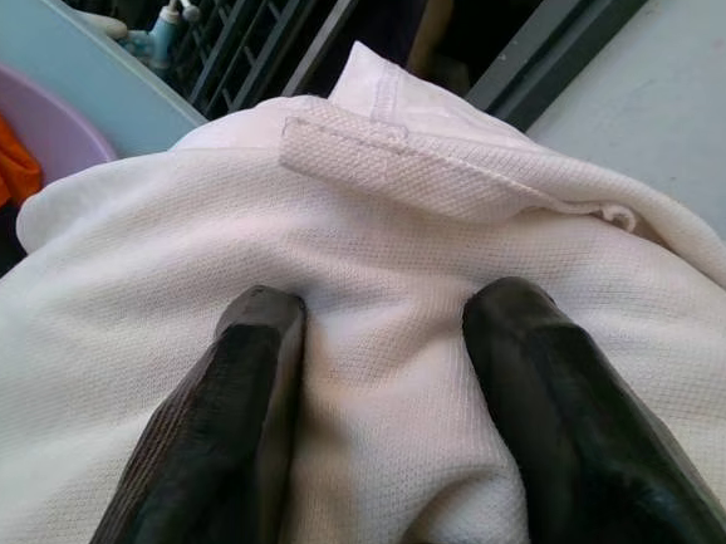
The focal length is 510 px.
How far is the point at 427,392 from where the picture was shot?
8.0cm

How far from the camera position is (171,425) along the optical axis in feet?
0.20

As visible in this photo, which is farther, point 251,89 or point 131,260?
point 251,89

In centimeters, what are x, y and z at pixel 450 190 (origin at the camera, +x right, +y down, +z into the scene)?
(1.5, -1.4, 9.0)

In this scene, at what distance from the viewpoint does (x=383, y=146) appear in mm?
87

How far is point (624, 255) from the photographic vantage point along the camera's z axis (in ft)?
0.32

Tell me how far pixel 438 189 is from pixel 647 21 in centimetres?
67.2

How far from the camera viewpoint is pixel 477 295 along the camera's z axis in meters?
0.09

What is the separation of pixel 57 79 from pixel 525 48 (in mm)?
556

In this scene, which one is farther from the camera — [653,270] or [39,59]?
[39,59]

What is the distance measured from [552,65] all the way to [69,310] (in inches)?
26.43

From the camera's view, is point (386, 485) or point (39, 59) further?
point (39, 59)

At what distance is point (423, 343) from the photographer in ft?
0.29

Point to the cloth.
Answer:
(384, 214)

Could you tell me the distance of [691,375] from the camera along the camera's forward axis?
0.278 feet

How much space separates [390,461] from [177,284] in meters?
0.06

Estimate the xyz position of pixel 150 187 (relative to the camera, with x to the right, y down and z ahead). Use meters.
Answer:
(-0.051, -0.020, 0.119)

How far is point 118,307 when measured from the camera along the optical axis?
103 mm
